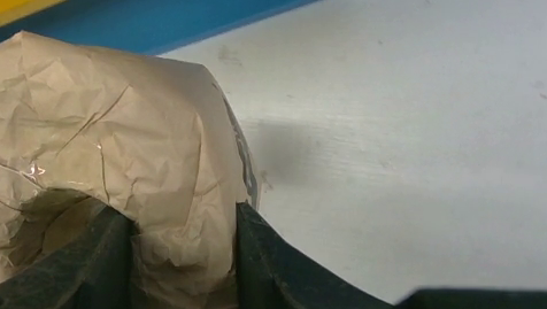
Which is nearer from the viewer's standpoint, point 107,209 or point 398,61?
point 107,209

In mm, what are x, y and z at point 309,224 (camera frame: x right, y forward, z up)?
(24, 358, -49)

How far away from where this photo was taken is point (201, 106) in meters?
0.124

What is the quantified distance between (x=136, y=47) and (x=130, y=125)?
11.15 inches

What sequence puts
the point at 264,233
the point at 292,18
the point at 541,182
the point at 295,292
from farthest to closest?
1. the point at 292,18
2. the point at 541,182
3. the point at 264,233
4. the point at 295,292

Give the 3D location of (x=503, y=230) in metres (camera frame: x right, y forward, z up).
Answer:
(0.141, 0.339, -0.047)

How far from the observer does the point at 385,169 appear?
353 mm

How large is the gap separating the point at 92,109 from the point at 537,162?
30.3 cm

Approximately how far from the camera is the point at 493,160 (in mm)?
343

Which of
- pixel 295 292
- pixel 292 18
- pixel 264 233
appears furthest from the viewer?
pixel 292 18

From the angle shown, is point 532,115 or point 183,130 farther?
point 532,115

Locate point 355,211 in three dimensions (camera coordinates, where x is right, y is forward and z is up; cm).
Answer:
(5.4, 35.4, -3.9)

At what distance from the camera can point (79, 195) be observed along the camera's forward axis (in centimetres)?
12.1

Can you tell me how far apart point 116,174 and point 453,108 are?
0.922ft

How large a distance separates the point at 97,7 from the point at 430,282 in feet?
1.042

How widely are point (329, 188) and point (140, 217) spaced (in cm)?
25.2

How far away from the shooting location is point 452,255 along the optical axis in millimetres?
343

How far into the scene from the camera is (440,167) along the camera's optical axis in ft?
1.139

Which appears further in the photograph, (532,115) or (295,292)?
(532,115)

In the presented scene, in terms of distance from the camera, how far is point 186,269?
11.7cm

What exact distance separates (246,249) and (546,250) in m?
0.286

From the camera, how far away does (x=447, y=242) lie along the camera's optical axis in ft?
1.127

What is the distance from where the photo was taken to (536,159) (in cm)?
33.9
